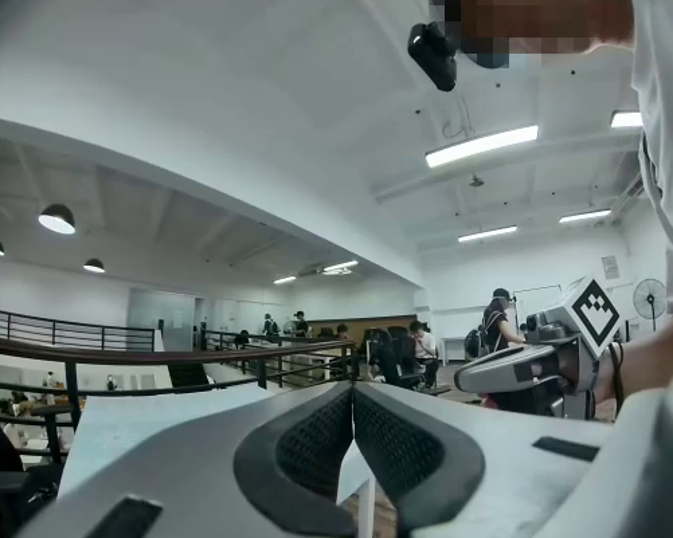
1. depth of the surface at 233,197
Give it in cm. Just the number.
153.5
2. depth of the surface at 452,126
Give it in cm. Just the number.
229.1
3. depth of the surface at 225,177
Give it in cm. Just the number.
149.2
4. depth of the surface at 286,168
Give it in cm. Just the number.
209.1
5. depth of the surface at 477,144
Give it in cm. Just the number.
162.8
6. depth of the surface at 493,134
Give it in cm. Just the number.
150.0
